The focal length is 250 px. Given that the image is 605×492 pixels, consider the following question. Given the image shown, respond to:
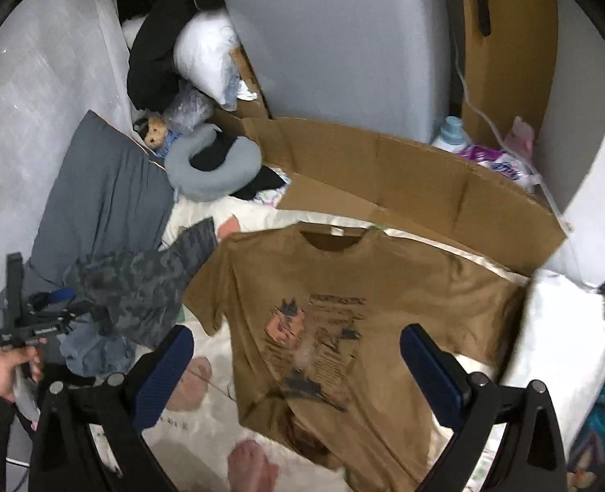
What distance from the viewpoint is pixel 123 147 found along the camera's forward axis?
56.2cm

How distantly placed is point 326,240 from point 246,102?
43.4 centimetres

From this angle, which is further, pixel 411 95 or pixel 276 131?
pixel 276 131

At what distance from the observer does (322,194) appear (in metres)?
0.695

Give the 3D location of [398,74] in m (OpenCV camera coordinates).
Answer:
(0.181, -0.321, 0.363)

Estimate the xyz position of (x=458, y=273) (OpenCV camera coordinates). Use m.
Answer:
(0.340, 0.057, 0.468)

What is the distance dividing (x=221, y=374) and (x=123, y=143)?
2.311ft

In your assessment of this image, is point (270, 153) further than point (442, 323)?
Yes

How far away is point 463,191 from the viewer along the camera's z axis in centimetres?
43.2

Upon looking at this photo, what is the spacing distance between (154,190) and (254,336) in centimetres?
54.3

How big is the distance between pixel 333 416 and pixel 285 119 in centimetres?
69.2

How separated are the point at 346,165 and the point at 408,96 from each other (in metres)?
0.248

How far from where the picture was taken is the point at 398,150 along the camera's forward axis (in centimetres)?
47.1

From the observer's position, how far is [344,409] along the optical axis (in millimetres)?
406

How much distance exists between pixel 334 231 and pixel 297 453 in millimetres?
500

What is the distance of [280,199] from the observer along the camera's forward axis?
70.7cm

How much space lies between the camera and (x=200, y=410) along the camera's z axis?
0.486m

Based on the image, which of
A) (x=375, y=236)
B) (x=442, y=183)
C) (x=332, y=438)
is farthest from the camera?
(x=375, y=236)

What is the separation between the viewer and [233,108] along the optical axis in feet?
1.896

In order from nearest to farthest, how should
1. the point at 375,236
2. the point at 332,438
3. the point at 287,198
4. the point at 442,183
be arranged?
the point at 332,438
the point at 442,183
the point at 375,236
the point at 287,198

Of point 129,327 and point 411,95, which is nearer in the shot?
point 411,95

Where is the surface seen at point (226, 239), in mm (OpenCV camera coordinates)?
(-199, -17, 637)

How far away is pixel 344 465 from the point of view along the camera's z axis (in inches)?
12.92
